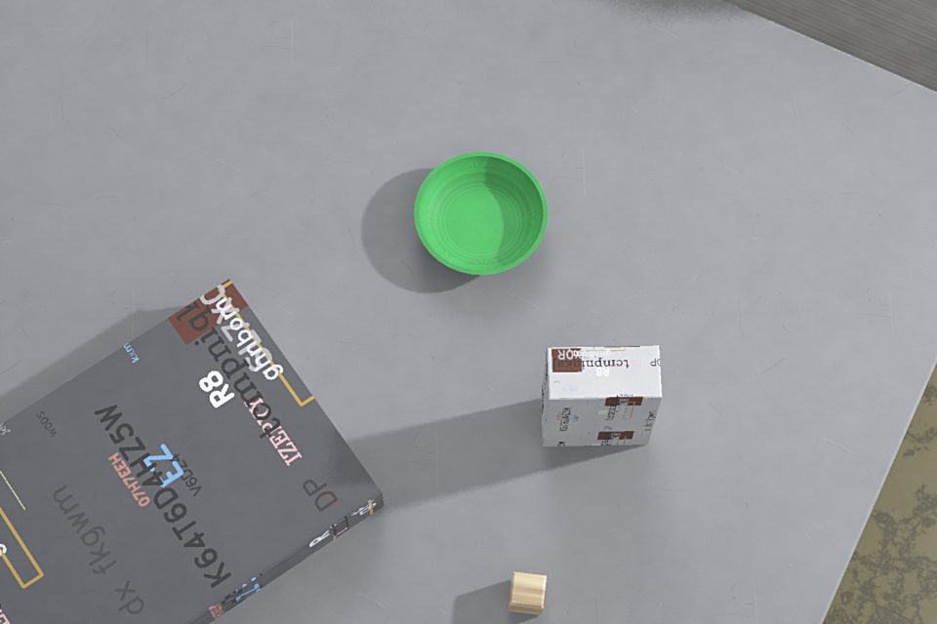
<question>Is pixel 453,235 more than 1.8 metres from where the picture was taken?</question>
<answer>Nope</answer>
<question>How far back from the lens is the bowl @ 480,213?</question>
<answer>1.36 metres</answer>
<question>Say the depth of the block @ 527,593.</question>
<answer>1.26 metres</answer>
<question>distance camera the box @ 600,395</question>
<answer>1.22 metres</answer>
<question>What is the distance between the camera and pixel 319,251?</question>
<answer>1.35 metres</answer>
